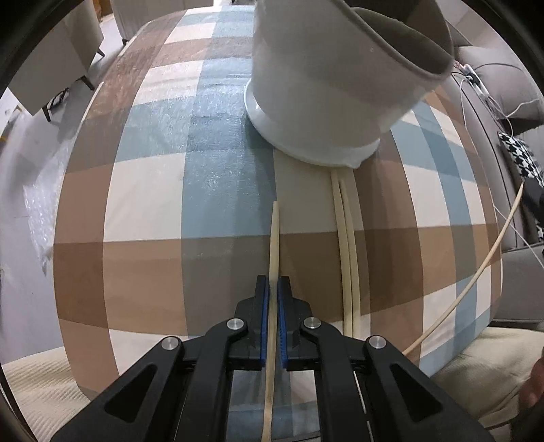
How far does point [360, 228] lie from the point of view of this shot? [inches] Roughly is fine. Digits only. 6
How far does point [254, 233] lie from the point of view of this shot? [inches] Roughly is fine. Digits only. 6
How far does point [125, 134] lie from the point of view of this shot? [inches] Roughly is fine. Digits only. 6
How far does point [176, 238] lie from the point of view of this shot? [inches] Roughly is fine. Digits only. 5
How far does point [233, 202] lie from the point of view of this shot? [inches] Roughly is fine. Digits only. 6
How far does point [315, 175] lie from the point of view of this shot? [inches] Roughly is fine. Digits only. 6
